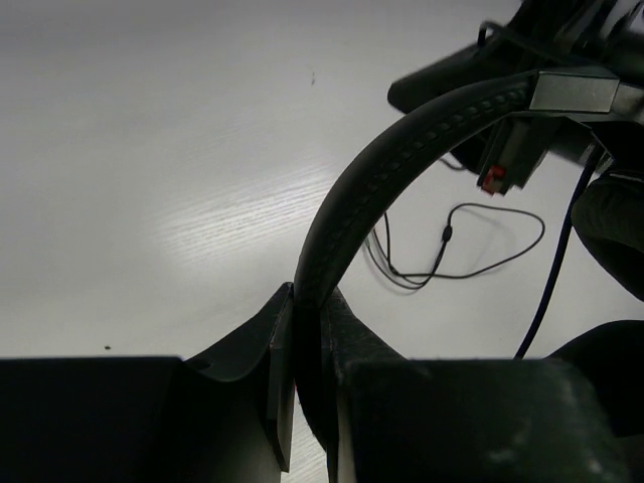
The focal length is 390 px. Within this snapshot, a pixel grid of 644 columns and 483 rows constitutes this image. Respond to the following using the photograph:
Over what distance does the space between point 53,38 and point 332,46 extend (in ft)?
1.02

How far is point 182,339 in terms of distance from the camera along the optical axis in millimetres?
373

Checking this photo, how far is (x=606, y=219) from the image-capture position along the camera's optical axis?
4.98 inches

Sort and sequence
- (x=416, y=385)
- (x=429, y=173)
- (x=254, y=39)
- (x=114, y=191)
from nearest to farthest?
(x=416, y=385) → (x=114, y=191) → (x=254, y=39) → (x=429, y=173)

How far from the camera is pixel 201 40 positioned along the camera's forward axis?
0.45 metres

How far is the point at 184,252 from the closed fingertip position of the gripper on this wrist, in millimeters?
276

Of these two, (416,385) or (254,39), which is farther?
(254,39)

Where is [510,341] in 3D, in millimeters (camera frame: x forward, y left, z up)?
(508, -241, -123)

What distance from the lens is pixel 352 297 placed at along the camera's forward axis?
1.456 feet

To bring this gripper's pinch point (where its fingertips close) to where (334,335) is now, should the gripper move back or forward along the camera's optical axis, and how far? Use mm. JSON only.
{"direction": "back", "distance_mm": 58}

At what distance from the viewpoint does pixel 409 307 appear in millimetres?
466

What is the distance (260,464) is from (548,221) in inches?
24.41

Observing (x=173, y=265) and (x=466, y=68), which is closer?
(x=466, y=68)

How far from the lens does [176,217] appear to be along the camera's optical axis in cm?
39.6

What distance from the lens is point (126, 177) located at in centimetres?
38.6

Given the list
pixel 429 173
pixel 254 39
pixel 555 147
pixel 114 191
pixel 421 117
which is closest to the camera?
pixel 421 117

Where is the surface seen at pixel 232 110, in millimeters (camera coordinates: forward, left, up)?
(442, 104, 154)

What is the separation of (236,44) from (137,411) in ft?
1.67

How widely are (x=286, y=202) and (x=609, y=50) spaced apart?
33.7 cm

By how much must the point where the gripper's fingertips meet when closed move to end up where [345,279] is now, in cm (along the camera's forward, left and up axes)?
(29.6, -2.9, -2.0)

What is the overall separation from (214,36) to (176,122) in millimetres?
123

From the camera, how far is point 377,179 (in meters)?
0.10

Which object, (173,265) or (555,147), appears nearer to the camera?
(555,147)

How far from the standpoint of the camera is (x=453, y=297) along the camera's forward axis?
492mm

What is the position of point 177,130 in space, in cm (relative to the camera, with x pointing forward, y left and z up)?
(41.5, 15.6, 12.4)

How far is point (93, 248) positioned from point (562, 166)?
2.166 ft

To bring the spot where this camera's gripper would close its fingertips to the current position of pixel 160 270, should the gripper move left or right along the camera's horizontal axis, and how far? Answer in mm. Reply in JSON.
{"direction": "left", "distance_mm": 153}
